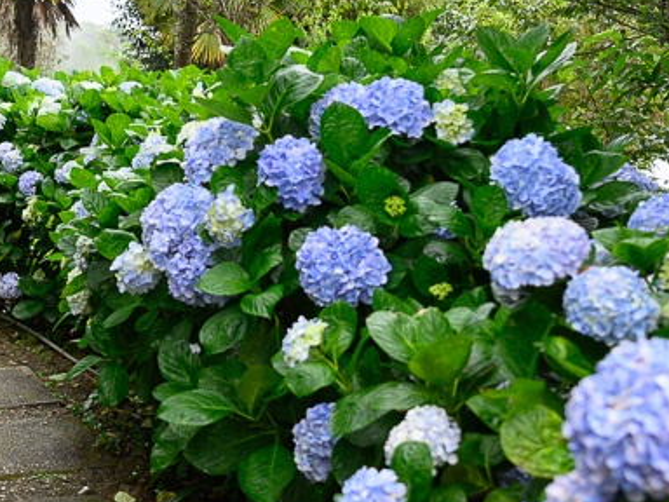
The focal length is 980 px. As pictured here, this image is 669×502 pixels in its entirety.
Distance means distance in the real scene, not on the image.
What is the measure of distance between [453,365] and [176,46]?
1478 cm

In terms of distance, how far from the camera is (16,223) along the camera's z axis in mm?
4285

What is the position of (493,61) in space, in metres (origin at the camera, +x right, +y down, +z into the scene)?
(0.36, -0.44, 2.34)

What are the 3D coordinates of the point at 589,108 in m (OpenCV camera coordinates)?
(1.87, -1.10, 7.87)

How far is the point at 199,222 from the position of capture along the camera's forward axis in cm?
211

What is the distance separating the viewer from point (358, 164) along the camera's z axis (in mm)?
2081

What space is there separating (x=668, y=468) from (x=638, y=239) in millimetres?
748

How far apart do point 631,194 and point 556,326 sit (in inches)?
29.9

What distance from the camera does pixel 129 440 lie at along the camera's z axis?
308 cm

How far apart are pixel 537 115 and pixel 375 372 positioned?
2.69 ft

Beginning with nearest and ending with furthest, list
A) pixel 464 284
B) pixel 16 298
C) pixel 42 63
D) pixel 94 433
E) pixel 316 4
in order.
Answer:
pixel 464 284
pixel 94 433
pixel 16 298
pixel 316 4
pixel 42 63

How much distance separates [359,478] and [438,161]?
0.92 metres

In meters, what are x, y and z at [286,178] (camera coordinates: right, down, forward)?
(-0.10, -0.15, 2.05)

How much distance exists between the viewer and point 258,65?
2.27 metres

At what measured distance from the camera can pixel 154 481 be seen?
113 inches

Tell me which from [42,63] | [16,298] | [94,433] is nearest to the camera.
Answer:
[94,433]

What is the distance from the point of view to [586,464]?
1139 millimetres

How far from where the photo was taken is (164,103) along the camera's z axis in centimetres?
379

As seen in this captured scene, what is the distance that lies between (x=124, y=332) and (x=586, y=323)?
1593 millimetres

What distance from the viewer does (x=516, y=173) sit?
1924mm

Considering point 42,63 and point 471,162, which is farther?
point 42,63

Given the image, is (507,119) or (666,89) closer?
(507,119)

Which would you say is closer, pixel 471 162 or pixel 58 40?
pixel 471 162
